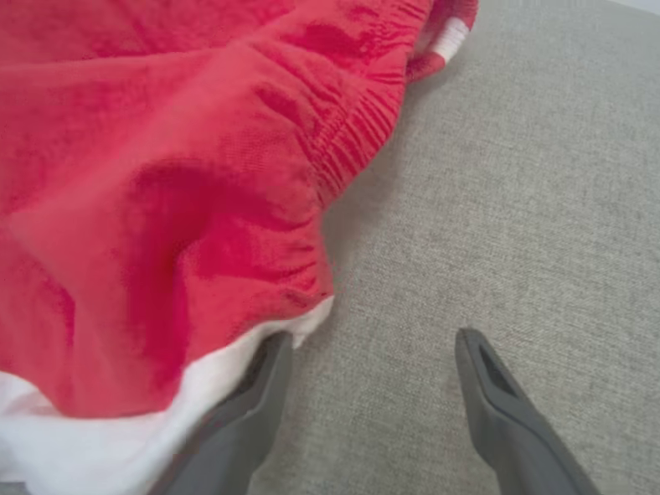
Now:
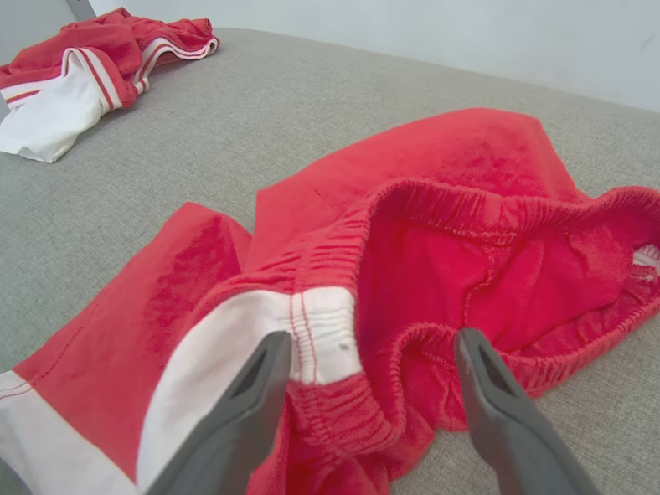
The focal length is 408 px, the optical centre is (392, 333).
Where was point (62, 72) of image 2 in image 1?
out of view
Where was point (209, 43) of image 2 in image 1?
out of view
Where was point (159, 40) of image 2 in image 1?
out of view
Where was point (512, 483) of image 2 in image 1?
on the gripper
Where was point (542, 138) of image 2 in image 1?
out of view
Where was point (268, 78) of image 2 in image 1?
out of view
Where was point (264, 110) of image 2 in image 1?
out of view
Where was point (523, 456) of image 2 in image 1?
on the gripper
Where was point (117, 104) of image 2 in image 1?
out of view
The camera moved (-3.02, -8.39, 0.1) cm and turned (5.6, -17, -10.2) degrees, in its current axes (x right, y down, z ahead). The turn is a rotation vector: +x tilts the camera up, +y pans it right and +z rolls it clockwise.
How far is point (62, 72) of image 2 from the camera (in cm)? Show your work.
In image 1: out of view, so can't triangulate
Estimated depth ≈ 34.1 cm
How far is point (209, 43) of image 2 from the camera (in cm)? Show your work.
In image 1: out of view, so can't triangulate
Estimated depth ≈ 43.2 cm
